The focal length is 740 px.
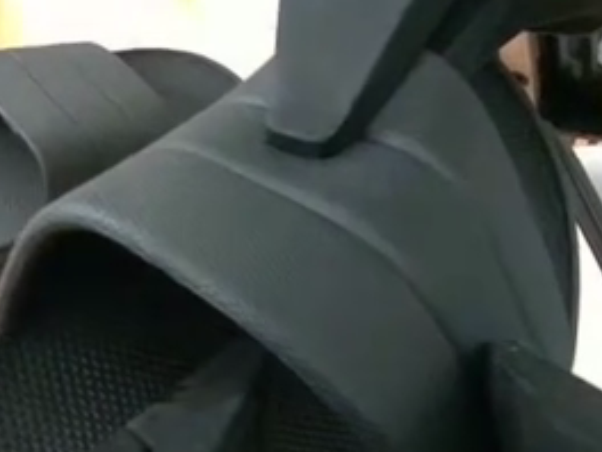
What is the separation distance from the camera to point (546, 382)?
86 mm

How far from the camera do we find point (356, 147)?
0.109 metres

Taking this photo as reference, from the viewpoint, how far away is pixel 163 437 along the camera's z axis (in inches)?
2.88

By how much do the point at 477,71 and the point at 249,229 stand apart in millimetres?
52

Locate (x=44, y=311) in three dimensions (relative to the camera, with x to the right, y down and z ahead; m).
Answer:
(-0.039, 0.013, 0.114)

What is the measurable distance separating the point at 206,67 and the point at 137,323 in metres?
0.292

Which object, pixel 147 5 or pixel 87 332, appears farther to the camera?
pixel 147 5

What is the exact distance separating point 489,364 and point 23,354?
68mm

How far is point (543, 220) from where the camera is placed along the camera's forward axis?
0.124 m

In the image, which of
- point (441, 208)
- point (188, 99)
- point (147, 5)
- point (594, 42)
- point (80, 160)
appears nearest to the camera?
point (441, 208)

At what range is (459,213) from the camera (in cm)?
10.9

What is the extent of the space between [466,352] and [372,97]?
0.039 metres

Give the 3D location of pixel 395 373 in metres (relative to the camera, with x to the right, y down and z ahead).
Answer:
(0.012, 0.019, 0.093)

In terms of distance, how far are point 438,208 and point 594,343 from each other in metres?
0.289

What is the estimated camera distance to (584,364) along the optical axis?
35.3 cm

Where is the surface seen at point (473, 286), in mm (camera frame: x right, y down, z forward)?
(25, 9, 106)

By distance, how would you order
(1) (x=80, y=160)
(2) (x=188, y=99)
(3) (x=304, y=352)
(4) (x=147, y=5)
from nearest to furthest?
(3) (x=304, y=352), (1) (x=80, y=160), (2) (x=188, y=99), (4) (x=147, y=5)

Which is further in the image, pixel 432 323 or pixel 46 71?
pixel 46 71

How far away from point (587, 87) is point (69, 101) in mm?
235

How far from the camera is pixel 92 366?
11.3 centimetres

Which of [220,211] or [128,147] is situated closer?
[220,211]

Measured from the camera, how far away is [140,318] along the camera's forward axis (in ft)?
0.384

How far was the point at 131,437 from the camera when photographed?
0.240 ft
